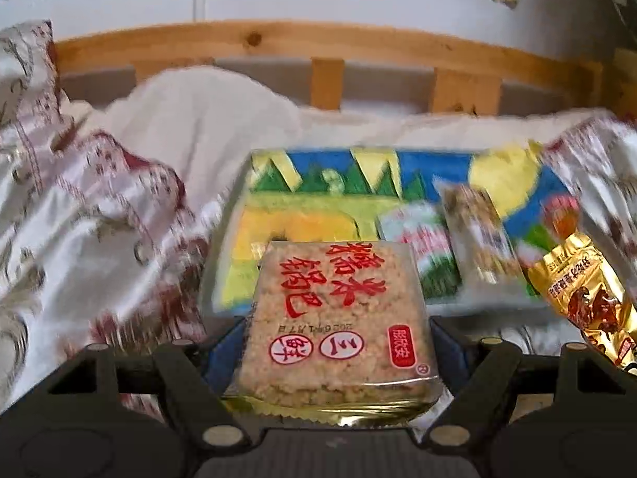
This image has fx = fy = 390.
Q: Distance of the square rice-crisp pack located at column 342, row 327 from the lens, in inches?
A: 5.5 in
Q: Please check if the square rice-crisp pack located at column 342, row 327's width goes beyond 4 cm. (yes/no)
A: yes
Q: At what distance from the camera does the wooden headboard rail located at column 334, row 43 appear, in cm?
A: 50.2 cm
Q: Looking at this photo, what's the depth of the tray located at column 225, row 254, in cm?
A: 32.4 cm
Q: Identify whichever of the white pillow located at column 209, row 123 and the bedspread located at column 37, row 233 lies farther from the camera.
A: the white pillow
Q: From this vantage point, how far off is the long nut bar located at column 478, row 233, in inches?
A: 11.2 in
